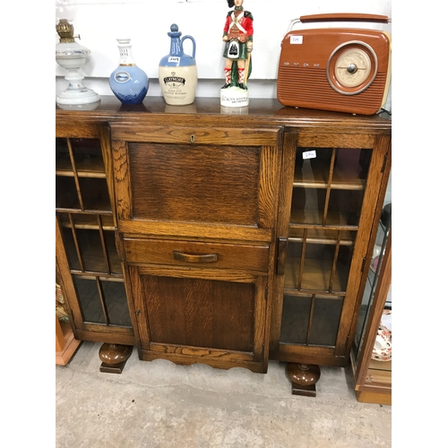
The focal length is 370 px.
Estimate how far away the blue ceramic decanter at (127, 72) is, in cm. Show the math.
Endpoints: (129, 38), (129, 105)
Real size ≈ 21.4 cm
Size in pixels = 105 - 38 = 67 px
Distance = focal length × real size / size in pixels = 370 × 21.4 / 67 = 118.2 cm
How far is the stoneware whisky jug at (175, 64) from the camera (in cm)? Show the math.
Endpoints: (176, 24), (175, 105)
Real size ≈ 26.3 cm
Size in pixels = √((176 - 175)² + (105 - 24)²) = 81 px
Distance = focal length × real size / size in pixels = 370 × 26.3 / 81 = 120.1 cm
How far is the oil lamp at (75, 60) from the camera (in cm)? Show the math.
Endpoints: (66, 18), (68, 105)
Real size ≈ 29.5 cm
Size in pixels = √((68 - 66)² + (105 - 18)²) = 87 px
Distance = focal length × real size / size in pixels = 370 × 29.5 / 87 = 125.5 cm
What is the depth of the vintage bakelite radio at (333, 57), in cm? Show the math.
Endpoints: (278, 64), (391, 64)
Real size ≈ 33.0 cm
Size in pixels = 391 - 278 = 113 px
Distance = focal length × real size / size in pixels = 370 × 33.0 / 113 = 108.1 cm
